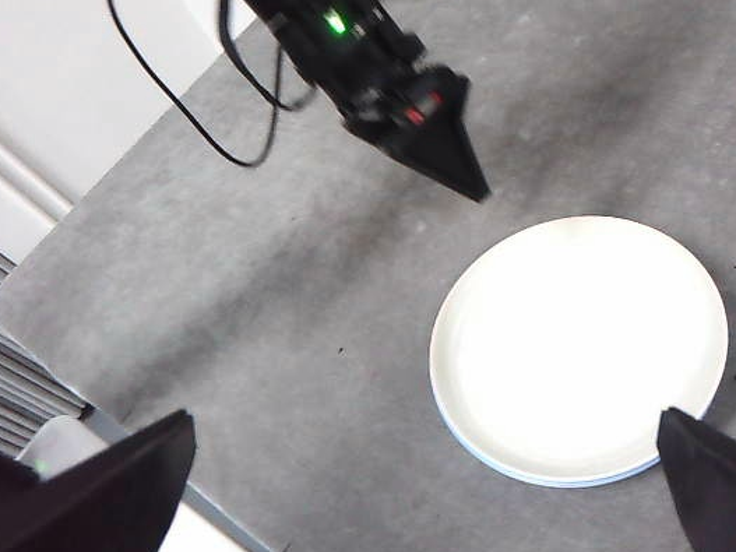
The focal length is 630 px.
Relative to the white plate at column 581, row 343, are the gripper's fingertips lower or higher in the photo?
Lower.
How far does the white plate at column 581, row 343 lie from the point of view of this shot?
~45.2cm.
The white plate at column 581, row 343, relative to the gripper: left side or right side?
Right.
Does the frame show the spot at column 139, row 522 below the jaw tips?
Yes.
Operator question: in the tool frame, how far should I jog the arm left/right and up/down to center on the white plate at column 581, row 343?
Right 11.1cm / down 13.5cm.
